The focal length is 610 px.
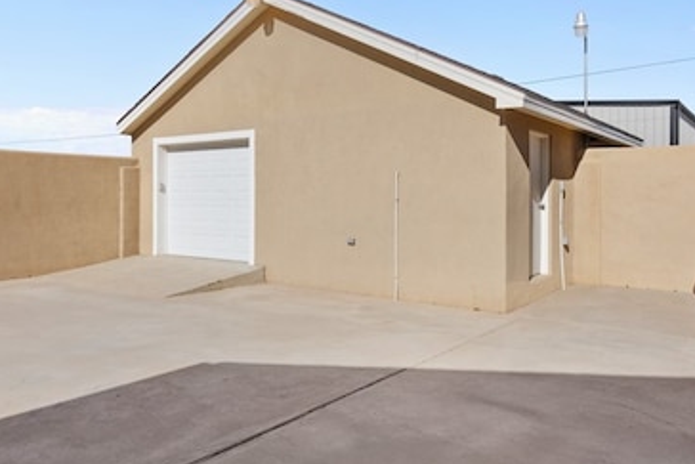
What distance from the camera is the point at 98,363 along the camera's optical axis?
19.5 ft

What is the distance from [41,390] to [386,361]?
317 cm

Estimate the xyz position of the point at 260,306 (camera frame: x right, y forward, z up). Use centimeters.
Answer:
(-132, 915, -110)

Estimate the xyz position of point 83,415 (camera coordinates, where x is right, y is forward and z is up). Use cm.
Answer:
(-197, 451, -136)

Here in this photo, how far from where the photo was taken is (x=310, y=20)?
10264mm

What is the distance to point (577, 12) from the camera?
14.3 m

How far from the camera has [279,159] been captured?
11086mm

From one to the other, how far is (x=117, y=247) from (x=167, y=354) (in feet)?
25.7

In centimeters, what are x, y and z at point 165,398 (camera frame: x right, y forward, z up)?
(-149, 495, -134)

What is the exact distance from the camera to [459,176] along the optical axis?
917 cm

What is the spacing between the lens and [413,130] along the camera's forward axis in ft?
31.3

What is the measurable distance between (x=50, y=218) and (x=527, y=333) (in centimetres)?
964

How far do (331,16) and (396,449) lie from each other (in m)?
7.69

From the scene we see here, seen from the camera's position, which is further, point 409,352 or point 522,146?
point 522,146

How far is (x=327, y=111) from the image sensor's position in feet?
34.2

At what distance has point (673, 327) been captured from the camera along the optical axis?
8124 millimetres

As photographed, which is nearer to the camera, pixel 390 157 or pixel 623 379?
pixel 623 379

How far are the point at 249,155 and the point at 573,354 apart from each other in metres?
7.24

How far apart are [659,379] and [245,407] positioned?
381cm

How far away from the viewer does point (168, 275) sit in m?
11.1

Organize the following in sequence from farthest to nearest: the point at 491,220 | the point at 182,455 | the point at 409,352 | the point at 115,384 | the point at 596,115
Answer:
the point at 596,115, the point at 491,220, the point at 409,352, the point at 115,384, the point at 182,455

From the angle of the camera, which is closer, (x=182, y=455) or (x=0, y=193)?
(x=182, y=455)

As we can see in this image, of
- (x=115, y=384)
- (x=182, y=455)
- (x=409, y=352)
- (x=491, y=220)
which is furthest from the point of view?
(x=491, y=220)
